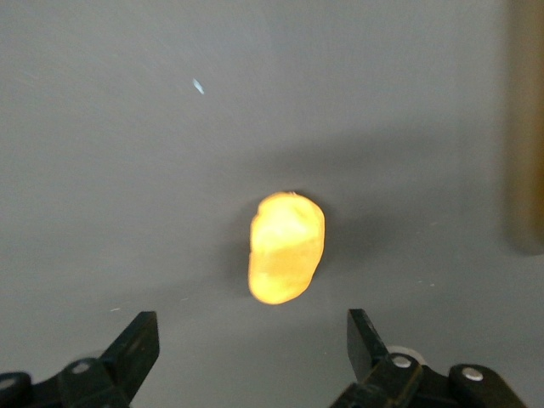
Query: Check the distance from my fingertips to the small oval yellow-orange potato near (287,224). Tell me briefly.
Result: 0.097 m away.
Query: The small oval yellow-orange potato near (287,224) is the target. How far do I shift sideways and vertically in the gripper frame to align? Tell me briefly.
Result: Go 0.020 m to the right and 0.042 m up.
